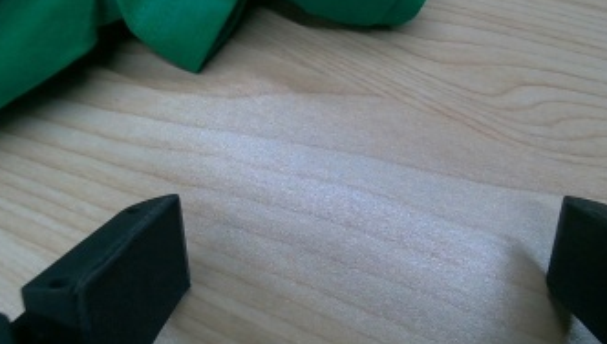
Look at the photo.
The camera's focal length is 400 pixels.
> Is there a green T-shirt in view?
Yes.
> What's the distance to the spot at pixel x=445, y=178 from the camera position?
10.8 cm.
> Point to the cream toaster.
I don't see any cream toaster in this image.
